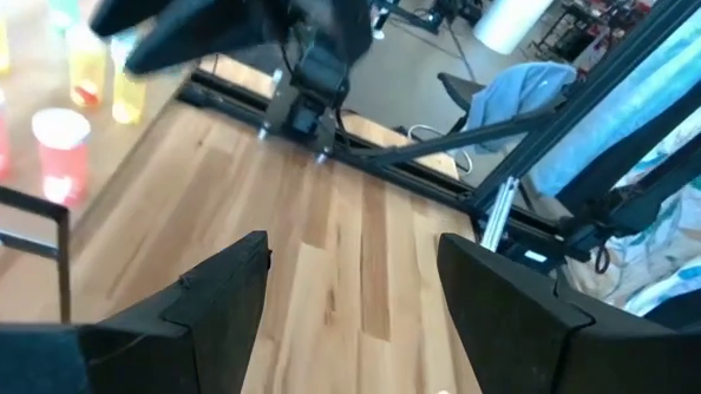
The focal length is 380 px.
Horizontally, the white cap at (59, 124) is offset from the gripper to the left.
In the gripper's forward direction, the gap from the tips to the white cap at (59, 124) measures 124 millimetres.
